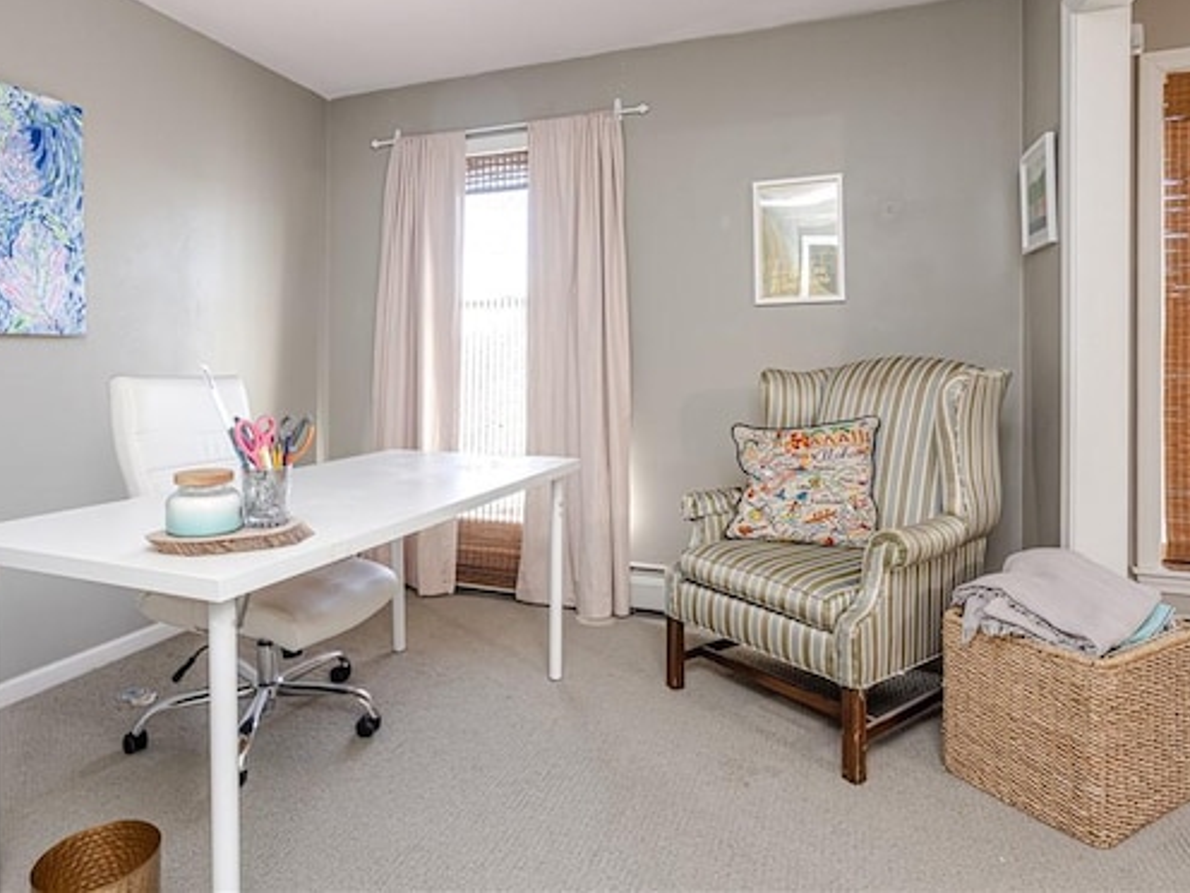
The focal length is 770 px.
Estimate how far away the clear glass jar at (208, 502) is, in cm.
139.3
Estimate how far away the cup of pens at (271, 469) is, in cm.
149.9
